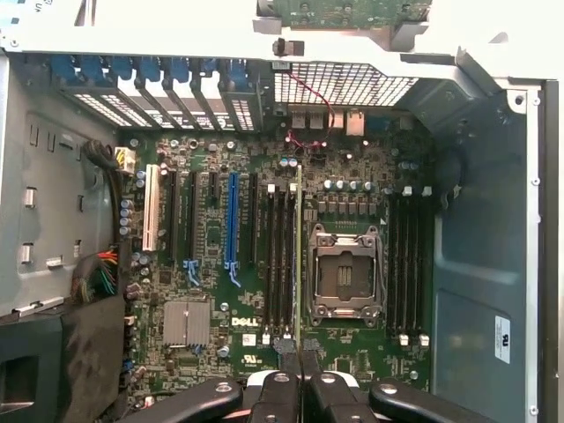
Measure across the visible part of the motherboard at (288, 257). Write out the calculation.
True size: about 30.4 cm
Opposite edges: (132, 261), (429, 254)
Size in pixels = sqrt((429 - 132)^2 + (261 - 254)^2) = 297 px
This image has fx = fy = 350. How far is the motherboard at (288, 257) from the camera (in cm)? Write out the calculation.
Depth = focal length * true size / size in pixels = 350 * 30.4 / 297 = 35.8 cm
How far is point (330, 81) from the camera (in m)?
0.276
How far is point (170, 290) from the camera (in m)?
0.355
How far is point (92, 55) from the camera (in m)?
0.236
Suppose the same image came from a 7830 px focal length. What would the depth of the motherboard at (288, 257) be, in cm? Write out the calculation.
Depth = focal length * true size / size in pixels = 7830 * 30.4 / 297 = 801.5 cm
